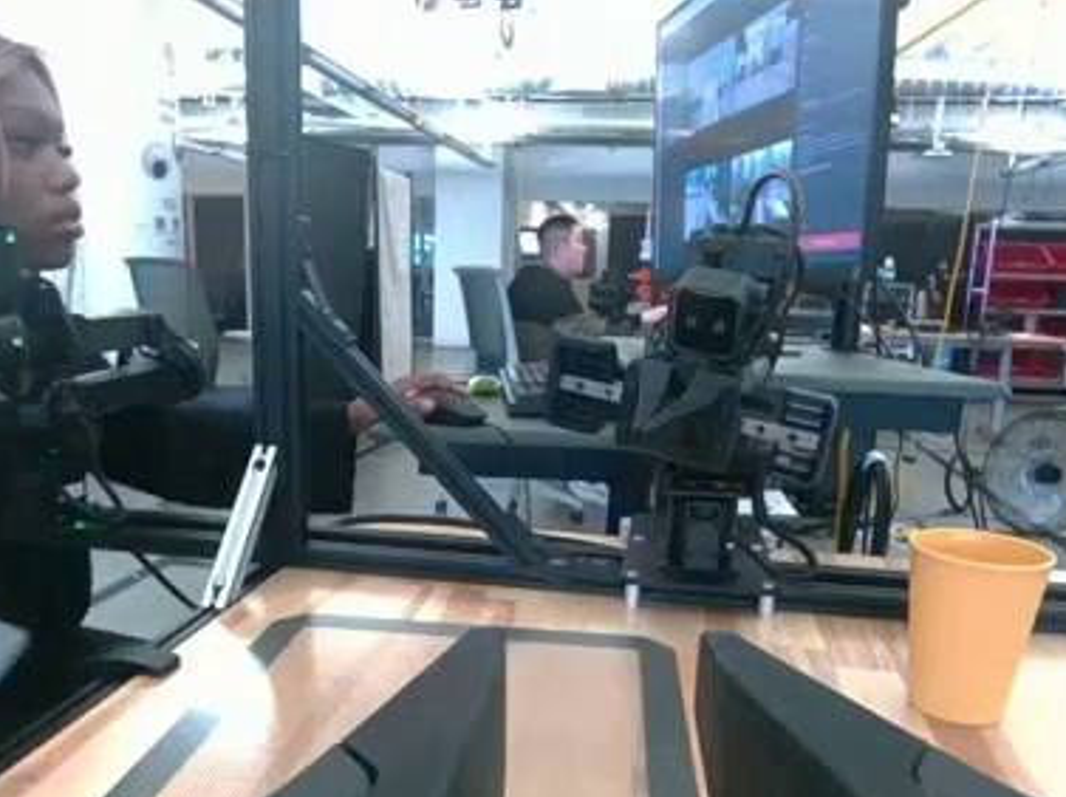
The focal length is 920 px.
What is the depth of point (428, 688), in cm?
8.7
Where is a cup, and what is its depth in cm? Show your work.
Pixel: (976, 566)
Edges: (978, 725), (984, 533)
Size in pixels = sqrt((984 - 978)^2 + (725 - 533)^2) = 192 px
True size ≈ 11.8 cm
Distance from the camera = focal length * true size / size in pixels = 920 * 11.8 / 192 = 56.5 cm
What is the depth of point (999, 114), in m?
4.586
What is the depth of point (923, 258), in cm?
466.0
